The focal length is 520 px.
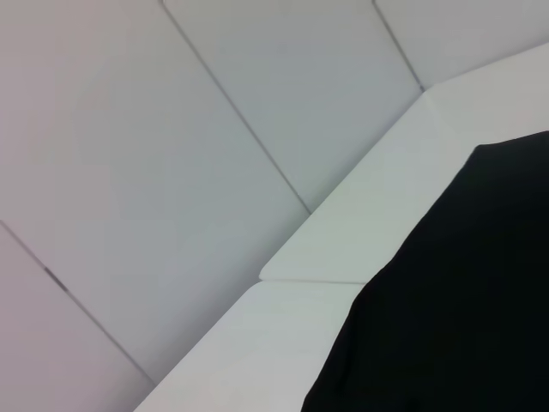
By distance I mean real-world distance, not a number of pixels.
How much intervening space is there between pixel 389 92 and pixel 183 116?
0.461 m

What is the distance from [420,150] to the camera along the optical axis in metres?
0.874

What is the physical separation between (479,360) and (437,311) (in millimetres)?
84

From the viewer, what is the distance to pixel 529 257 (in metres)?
0.479

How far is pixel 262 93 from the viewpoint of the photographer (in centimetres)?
93.7

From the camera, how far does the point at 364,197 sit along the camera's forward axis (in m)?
0.858

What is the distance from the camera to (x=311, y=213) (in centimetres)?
99.4

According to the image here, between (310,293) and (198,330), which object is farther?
(198,330)

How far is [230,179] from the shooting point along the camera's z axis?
90.5cm

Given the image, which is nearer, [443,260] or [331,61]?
[443,260]

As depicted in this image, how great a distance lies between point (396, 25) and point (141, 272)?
27.32 inches

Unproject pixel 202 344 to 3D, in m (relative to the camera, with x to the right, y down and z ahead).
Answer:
(-0.115, 0.206, 0.783)

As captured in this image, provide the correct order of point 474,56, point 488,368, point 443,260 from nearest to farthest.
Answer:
point 488,368
point 443,260
point 474,56

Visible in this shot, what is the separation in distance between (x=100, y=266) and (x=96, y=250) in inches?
1.01

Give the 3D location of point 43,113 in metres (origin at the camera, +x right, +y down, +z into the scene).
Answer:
(-0.339, -0.134, 0.754)

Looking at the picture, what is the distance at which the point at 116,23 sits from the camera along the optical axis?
2.639 ft

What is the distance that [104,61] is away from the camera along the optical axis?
0.796 m

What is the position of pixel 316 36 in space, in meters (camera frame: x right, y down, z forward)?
(0.071, -0.325, 0.995)

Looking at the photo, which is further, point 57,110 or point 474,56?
point 474,56

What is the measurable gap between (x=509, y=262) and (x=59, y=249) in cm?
60.2

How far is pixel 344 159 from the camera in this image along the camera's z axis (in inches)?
40.68

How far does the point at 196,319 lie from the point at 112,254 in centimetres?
17.8

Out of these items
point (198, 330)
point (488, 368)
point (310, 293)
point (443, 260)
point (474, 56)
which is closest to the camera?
point (488, 368)
